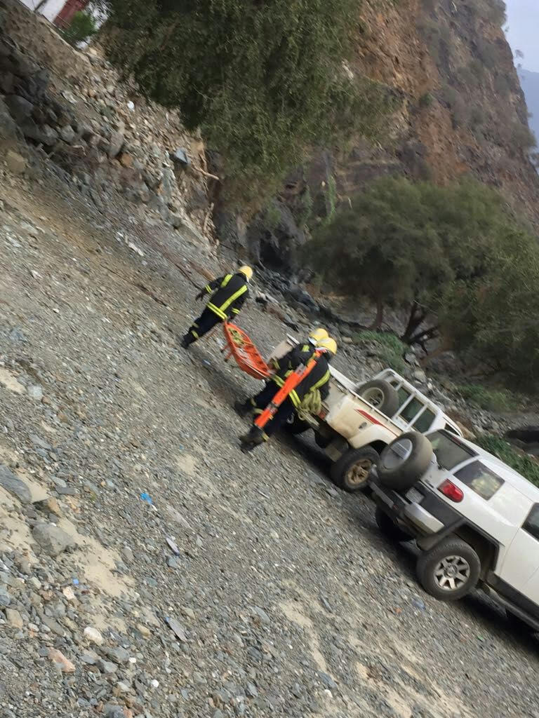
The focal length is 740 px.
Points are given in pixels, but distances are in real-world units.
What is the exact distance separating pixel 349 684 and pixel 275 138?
32.7 ft

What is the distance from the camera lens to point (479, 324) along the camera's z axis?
86.3 ft

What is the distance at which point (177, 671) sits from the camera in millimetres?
4039

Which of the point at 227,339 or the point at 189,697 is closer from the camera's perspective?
the point at 189,697

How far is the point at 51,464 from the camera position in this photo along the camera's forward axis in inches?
203

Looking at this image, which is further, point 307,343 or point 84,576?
point 307,343

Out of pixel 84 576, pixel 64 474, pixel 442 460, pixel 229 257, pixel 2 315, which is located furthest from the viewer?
pixel 229 257

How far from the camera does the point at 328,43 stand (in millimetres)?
12633

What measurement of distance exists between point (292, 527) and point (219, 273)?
13885 mm

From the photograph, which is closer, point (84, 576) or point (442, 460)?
point (84, 576)

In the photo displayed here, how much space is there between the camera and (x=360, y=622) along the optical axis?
6.38m

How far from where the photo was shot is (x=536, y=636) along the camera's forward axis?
980 centimetres

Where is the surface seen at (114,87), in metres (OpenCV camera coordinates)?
(-4.77, -8.32, 22.78)

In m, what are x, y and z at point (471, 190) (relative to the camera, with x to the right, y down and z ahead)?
(10.12, -8.47, 37.25)

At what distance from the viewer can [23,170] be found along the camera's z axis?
1295cm

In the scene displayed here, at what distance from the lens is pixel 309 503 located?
8633mm

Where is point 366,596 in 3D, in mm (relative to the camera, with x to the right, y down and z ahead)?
(919, 2262, 7070)

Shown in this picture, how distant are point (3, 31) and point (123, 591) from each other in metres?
14.8

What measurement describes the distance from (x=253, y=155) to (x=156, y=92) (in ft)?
6.76

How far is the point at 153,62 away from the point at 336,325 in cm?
1990

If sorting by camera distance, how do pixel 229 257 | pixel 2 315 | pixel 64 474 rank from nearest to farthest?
pixel 64 474 → pixel 2 315 → pixel 229 257

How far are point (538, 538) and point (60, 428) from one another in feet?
17.5

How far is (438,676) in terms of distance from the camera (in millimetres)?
6305
